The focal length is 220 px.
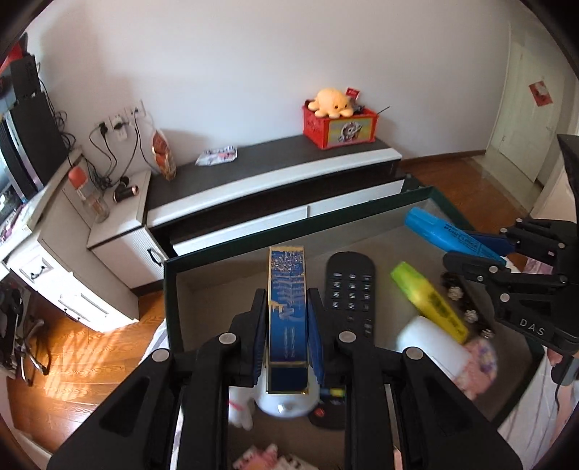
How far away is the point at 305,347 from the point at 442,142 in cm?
222.9

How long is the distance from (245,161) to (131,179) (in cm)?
56.1

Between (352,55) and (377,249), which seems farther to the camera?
(352,55)

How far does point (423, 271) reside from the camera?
0.656 ft

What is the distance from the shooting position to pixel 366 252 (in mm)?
218

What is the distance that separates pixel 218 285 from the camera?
19.8 centimetres

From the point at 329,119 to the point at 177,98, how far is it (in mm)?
672

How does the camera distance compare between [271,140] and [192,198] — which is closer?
[192,198]

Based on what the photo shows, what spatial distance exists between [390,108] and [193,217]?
1319 millimetres

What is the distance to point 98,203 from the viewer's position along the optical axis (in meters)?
0.656

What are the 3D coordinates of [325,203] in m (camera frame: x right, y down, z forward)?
(0.177, -0.148, 0.945)

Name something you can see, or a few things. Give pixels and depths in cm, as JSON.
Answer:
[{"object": "black remote", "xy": [349, 285], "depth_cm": 17.8}, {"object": "narrow blue-and-gold box", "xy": [287, 274], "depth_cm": 11.7}, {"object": "yellow highlighter", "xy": [430, 303], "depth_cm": 16.0}, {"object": "plush octopus", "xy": [331, 103], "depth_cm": 82.5}, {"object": "low dark-topped cabinet", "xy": [253, 169], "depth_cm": 87.9}]

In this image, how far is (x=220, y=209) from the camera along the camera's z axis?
84.5 centimetres

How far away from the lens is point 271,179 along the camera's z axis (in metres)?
0.831

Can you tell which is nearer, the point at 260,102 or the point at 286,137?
the point at 260,102

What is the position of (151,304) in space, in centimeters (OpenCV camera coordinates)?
(-66.6, 33.4, 94.1)

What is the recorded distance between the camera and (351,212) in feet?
0.622

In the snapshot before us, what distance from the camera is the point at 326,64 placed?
32.98 inches
